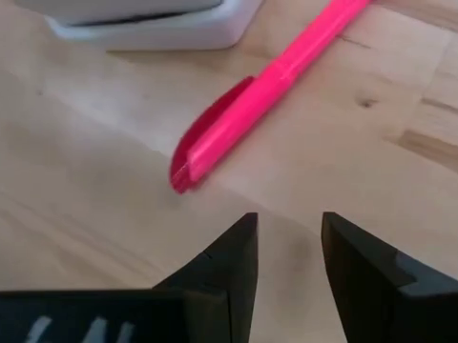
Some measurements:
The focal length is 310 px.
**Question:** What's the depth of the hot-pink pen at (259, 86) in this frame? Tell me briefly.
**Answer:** Maybe 11.6 cm.

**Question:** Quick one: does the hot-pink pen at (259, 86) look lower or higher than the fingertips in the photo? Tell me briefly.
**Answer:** In the photo, the hot-pink pen at (259, 86) appears higher than the fingertips.

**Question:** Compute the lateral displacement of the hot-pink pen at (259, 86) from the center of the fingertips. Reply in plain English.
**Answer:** Roughly 1.3 cm to the left for the hot-pink pen at (259, 86).

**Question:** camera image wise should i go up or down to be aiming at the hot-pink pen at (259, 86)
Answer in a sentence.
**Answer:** It's up.

